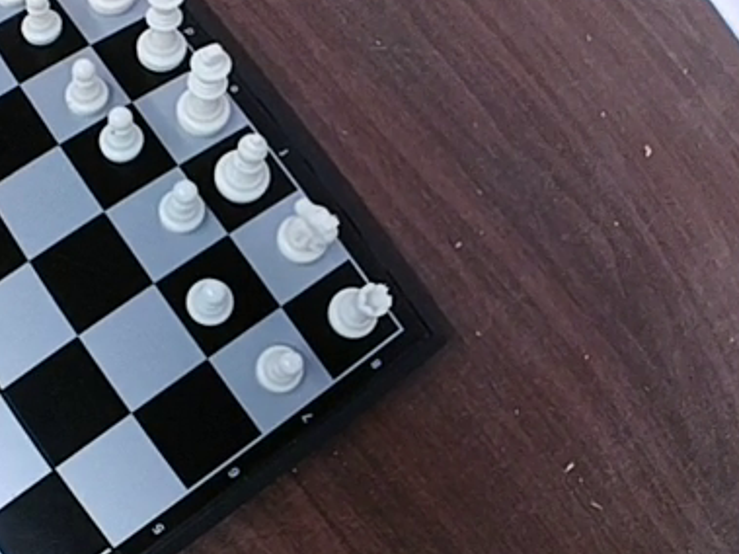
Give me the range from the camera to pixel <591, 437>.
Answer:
About 27.7 cm from the camera.
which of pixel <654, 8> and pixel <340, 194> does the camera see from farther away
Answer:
Pixel <654, 8> is deeper.
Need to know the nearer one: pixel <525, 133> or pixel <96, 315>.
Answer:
Pixel <96, 315> is closer.
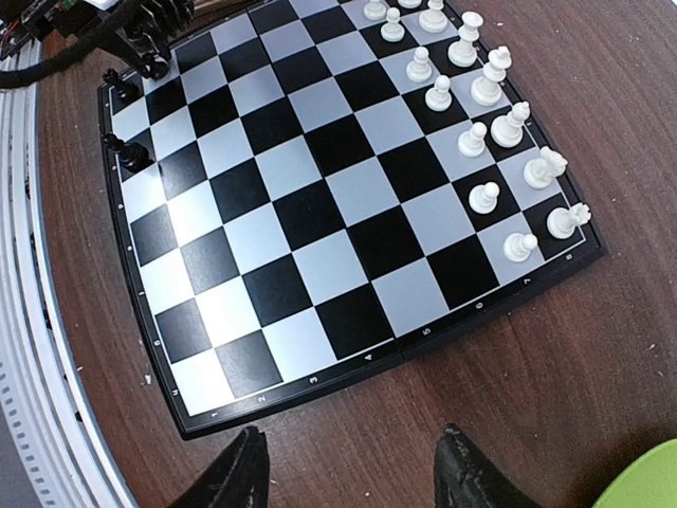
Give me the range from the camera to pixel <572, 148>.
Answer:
About 20.6 cm from the camera.
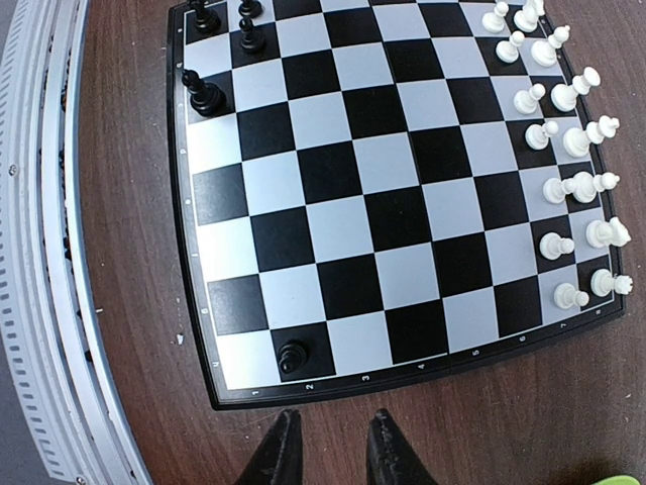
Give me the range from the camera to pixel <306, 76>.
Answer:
About 18.8 cm from the camera.
